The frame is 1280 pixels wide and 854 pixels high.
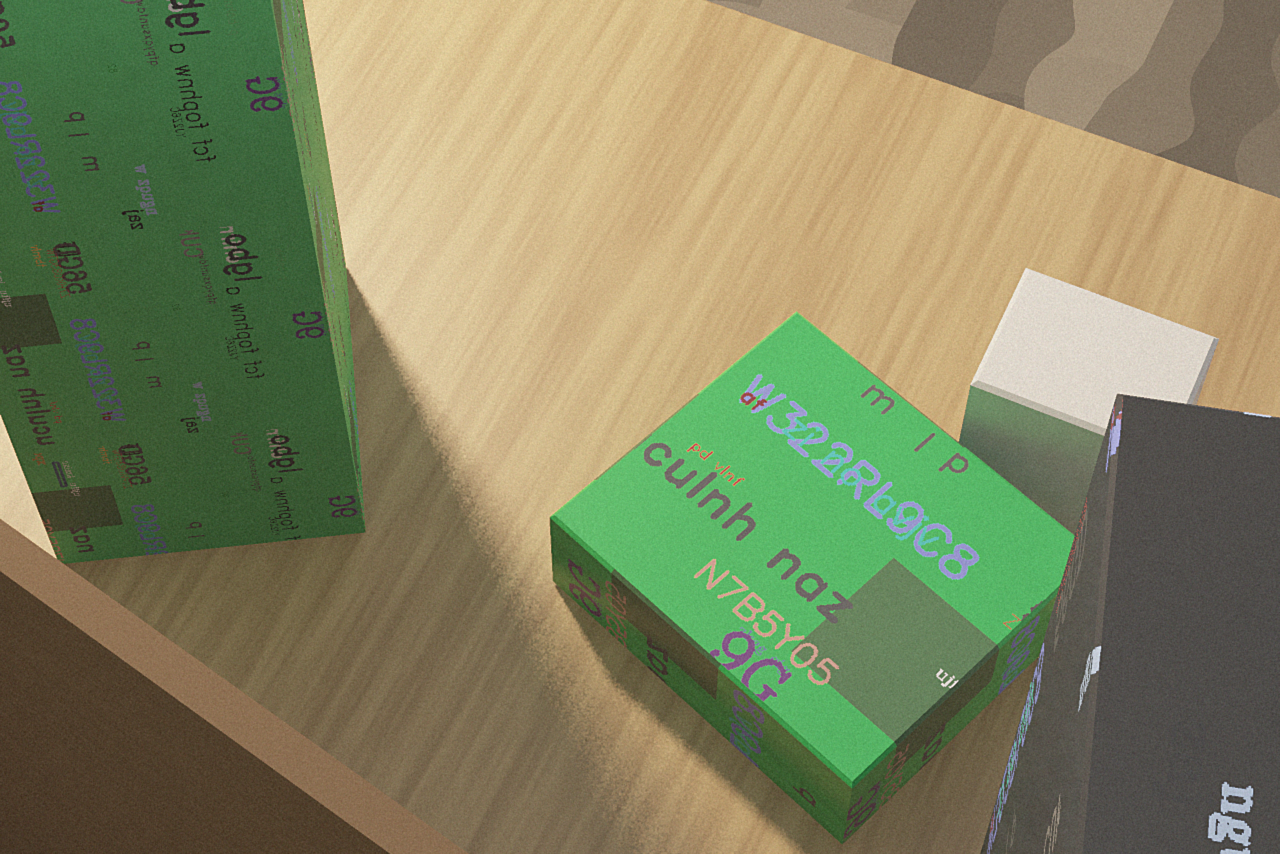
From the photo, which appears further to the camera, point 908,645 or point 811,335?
point 811,335

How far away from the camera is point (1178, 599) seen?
32.6 centimetres

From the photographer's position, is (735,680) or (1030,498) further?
(1030,498)

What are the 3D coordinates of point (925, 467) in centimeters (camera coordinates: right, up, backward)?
(5.6, -0.8, -49.8)

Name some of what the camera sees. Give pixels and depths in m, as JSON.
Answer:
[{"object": "block", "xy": [1070, 385], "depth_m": 0.491}]

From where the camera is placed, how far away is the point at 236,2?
1.256ft

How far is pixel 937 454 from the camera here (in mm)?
499

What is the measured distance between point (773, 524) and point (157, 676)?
0.646 ft

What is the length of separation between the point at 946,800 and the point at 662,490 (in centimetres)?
8.2

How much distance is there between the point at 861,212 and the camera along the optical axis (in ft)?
1.856

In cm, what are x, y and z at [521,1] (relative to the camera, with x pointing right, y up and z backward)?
(-2.8, 10.1, -59.9)

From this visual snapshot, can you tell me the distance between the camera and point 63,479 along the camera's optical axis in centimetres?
48.9

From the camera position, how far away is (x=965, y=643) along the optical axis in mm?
477

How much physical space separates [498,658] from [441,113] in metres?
0.142

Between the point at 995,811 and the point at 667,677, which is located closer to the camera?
the point at 995,811

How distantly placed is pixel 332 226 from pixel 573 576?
0.086 meters

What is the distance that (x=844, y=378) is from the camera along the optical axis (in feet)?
1.669

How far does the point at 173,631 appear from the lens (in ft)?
1.669
